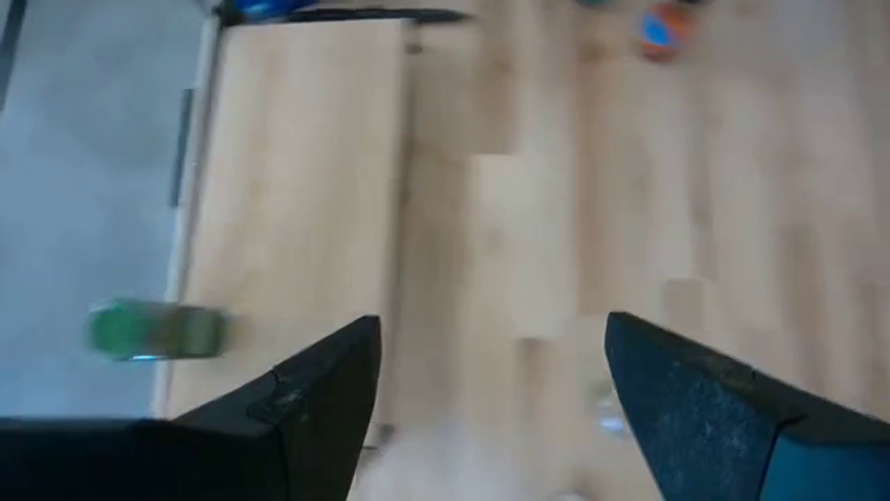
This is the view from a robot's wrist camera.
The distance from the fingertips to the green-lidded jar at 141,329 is twenty-nine centimetres.
